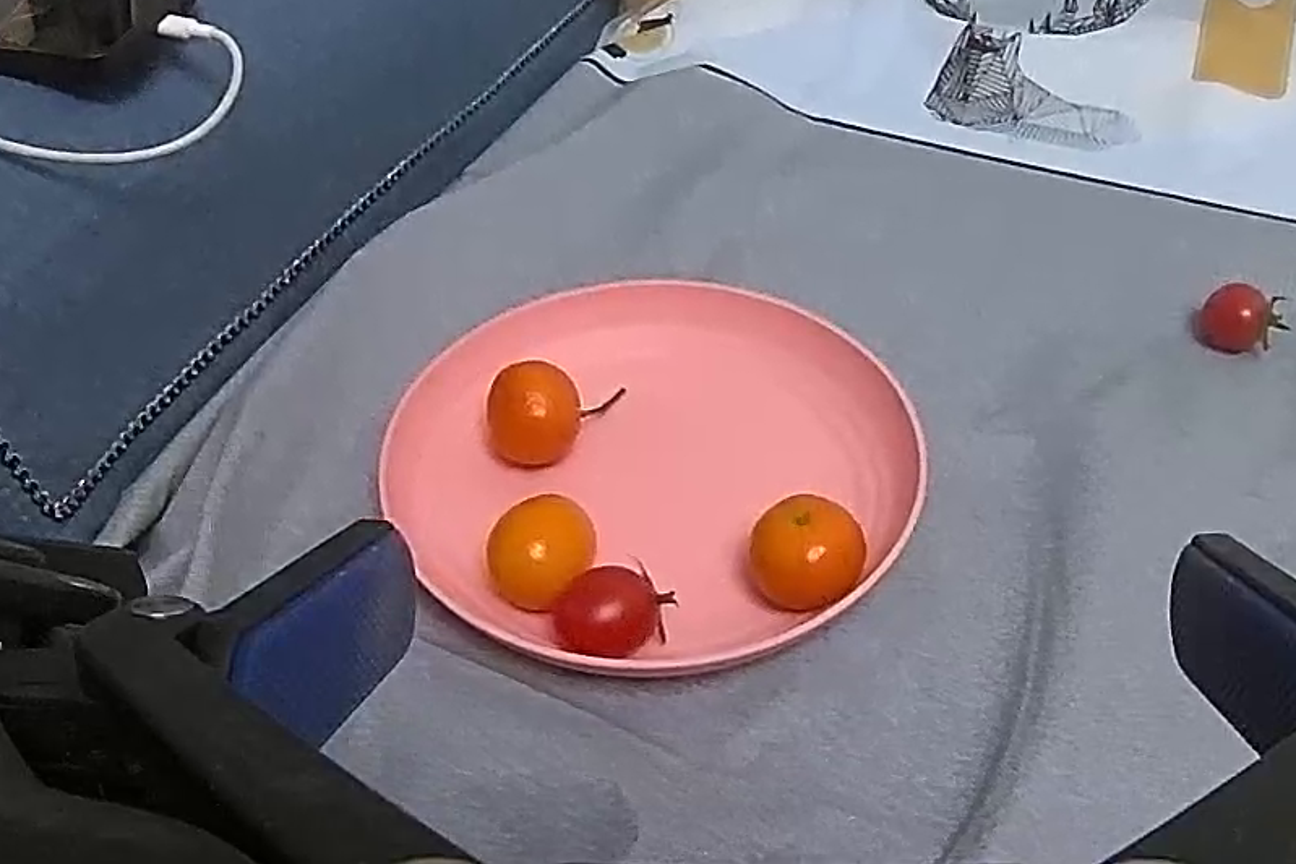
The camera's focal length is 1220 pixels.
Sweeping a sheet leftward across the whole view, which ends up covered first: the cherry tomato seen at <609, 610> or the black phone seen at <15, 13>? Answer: the cherry tomato
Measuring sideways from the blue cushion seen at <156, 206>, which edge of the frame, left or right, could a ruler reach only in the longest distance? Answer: right
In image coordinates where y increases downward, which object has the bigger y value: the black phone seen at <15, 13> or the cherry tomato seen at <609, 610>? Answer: the cherry tomato
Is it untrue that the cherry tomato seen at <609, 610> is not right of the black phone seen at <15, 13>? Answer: yes
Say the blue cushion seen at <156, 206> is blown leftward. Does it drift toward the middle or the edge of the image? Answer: the edge
